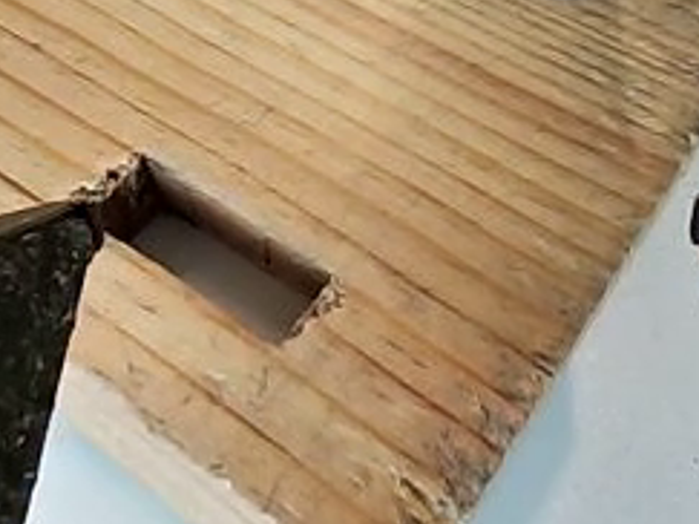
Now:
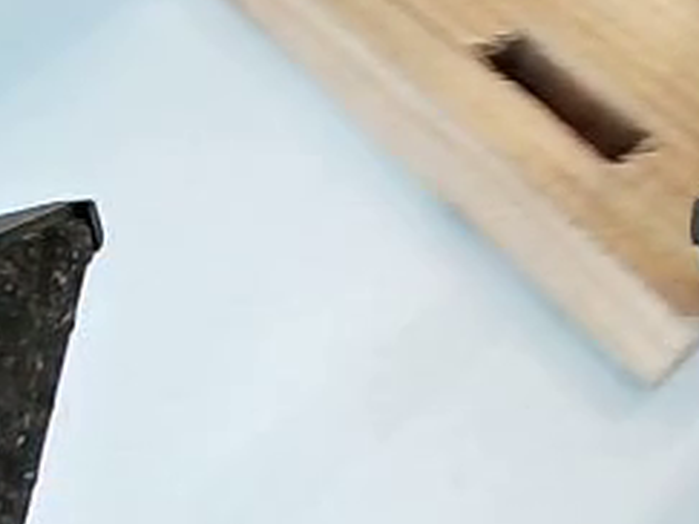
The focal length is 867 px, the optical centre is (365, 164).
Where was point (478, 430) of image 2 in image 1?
out of view
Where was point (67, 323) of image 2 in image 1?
on the gripper
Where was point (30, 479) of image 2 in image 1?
on the gripper
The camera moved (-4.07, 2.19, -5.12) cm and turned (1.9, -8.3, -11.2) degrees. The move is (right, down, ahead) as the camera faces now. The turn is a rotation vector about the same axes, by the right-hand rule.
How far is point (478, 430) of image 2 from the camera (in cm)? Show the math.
In image 1: out of view, so can't triangulate
Depth by eye ≈ 16.8 cm
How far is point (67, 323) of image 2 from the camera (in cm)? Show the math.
In image 1: it moves with the camera, so can't triangulate
Depth by eye ≈ 9.3 cm
